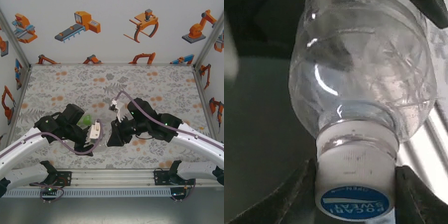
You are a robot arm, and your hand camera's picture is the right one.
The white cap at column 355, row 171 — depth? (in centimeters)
13.0
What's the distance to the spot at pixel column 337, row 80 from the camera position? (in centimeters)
15.4
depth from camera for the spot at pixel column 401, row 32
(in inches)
6.4
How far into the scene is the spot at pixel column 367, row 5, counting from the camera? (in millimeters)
164
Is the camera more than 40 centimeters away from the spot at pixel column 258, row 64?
yes
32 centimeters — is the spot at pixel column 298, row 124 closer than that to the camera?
no
